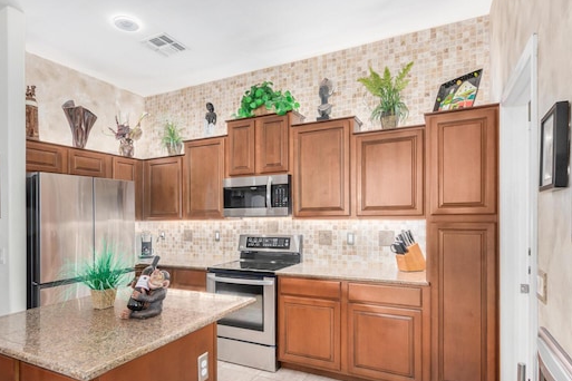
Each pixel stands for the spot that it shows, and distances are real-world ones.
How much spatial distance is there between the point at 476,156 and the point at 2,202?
3.61 metres

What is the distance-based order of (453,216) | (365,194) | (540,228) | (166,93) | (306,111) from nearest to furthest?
(540,228), (453,216), (365,194), (306,111), (166,93)

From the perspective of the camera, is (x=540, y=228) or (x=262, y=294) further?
(x=262, y=294)

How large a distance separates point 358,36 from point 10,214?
11.0ft

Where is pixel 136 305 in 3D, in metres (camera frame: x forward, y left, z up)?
(1.58, 0.69, -0.54)

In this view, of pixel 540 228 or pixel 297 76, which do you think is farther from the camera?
pixel 297 76

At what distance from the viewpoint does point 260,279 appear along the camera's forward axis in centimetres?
309

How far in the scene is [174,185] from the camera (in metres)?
4.06

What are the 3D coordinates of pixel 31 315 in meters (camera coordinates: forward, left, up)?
(1.68, 1.27, -0.63)

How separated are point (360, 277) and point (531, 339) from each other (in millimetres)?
1314

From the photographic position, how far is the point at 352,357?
2.76 metres

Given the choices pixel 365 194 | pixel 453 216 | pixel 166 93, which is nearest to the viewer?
pixel 453 216

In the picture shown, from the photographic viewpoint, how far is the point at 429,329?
254cm

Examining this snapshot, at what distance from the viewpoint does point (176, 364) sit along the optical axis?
4.97 ft

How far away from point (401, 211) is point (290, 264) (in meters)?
1.20

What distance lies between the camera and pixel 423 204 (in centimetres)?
283

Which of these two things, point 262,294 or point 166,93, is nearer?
point 262,294

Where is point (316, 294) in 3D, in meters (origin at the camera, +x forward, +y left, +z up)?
(2.91, -0.25, -0.88)

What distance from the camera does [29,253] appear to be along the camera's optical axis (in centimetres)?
275

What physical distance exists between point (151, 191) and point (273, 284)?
6.91 ft

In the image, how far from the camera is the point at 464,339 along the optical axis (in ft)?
8.04

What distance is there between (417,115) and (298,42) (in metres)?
1.32

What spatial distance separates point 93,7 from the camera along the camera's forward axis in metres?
2.81
